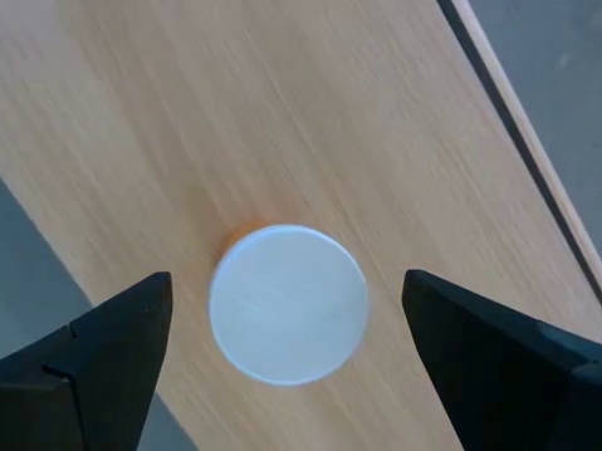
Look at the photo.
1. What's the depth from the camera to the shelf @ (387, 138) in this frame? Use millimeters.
183mm.
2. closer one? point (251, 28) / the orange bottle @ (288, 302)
The orange bottle @ (288, 302).
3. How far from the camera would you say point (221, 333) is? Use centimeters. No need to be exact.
11cm.
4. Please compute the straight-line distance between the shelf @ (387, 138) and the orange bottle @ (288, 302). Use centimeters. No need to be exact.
10cm.
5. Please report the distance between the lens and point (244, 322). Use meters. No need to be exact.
0.11m.
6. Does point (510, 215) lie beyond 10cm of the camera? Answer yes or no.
Yes.
